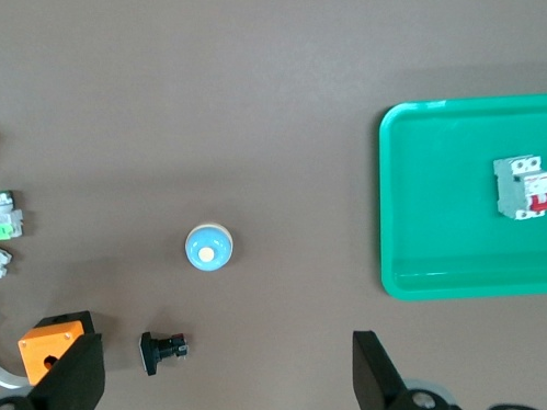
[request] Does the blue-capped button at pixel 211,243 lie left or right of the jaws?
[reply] Left.
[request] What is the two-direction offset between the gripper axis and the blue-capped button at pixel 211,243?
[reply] Left 4.3 centimetres, then down 5.9 centimetres.
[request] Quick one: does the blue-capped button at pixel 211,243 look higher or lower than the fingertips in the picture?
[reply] Higher.
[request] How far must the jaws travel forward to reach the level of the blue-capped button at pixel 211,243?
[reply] 38.1 centimetres.
